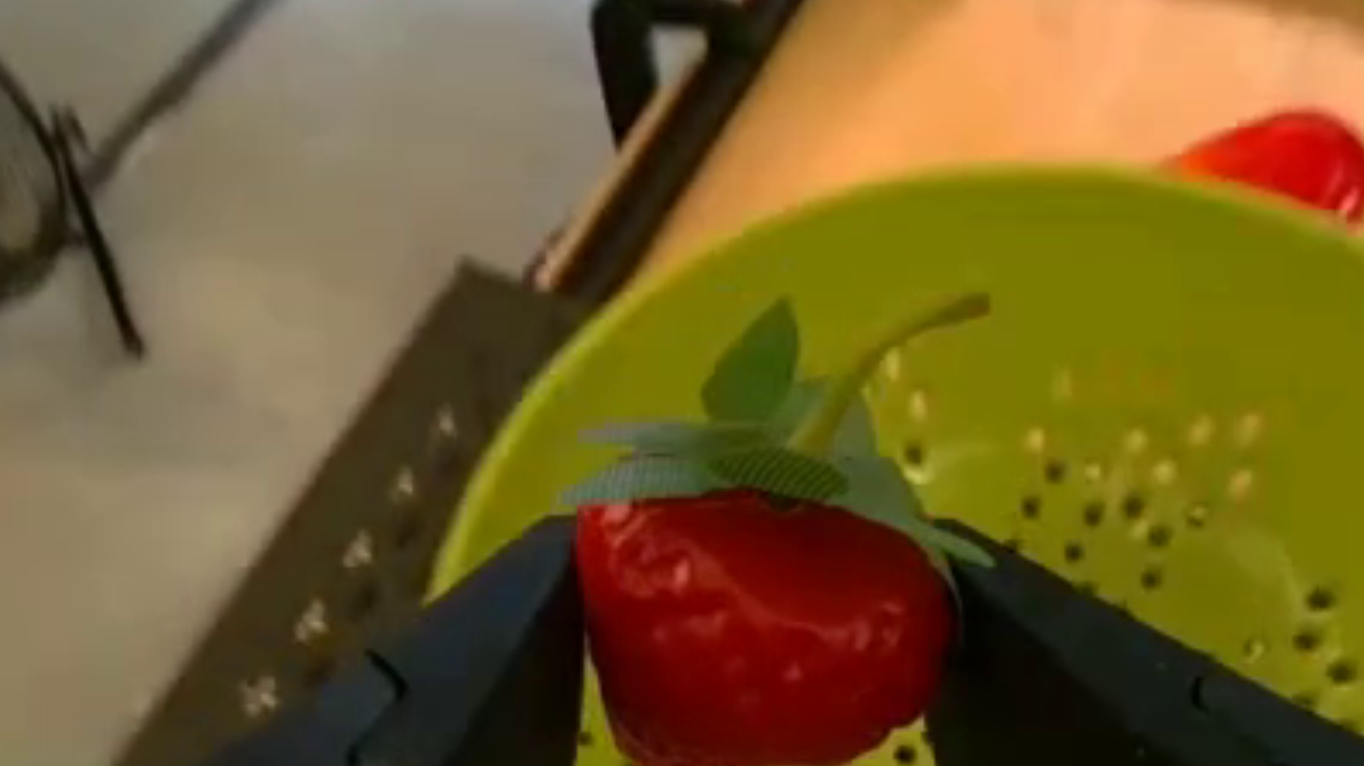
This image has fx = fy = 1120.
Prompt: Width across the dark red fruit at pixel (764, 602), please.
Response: approximately 2.9cm

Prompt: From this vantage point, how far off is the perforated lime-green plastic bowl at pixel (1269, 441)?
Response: approximately 16.5cm

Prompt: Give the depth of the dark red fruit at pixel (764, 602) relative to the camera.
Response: approximately 8.7cm

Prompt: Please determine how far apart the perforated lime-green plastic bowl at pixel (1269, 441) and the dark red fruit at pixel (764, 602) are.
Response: approximately 11.5cm

